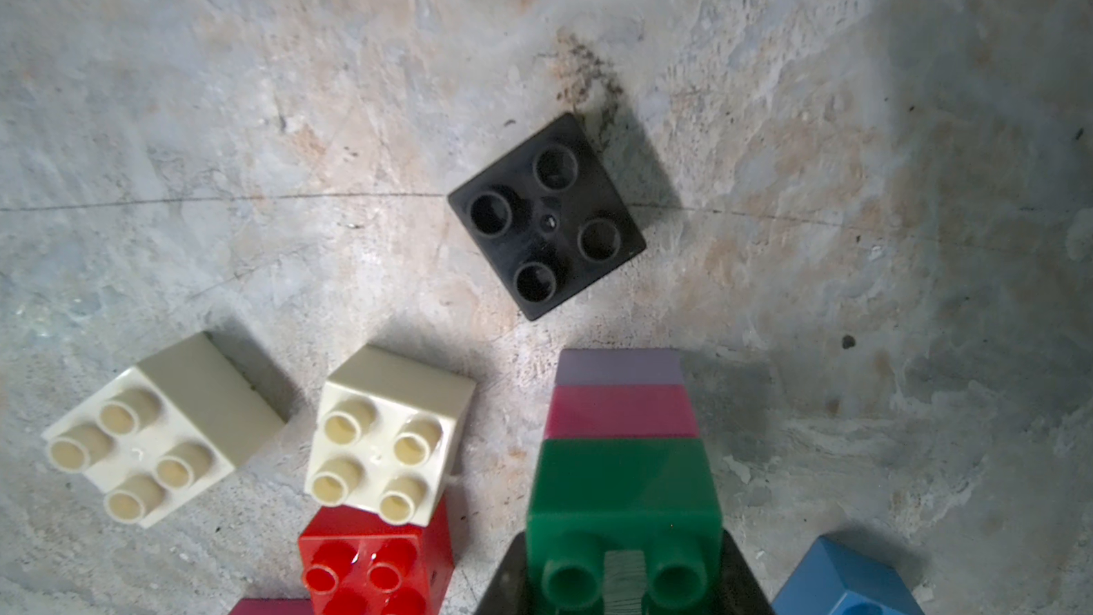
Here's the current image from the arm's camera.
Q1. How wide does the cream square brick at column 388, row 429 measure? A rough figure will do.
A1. around 3 cm

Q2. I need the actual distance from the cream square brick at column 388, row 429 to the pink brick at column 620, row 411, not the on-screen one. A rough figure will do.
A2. around 6 cm

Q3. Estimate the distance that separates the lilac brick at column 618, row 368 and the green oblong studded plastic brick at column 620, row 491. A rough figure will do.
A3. around 4 cm

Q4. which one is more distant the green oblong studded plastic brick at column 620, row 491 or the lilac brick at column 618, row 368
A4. the lilac brick

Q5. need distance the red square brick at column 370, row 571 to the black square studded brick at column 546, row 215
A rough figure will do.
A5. around 10 cm

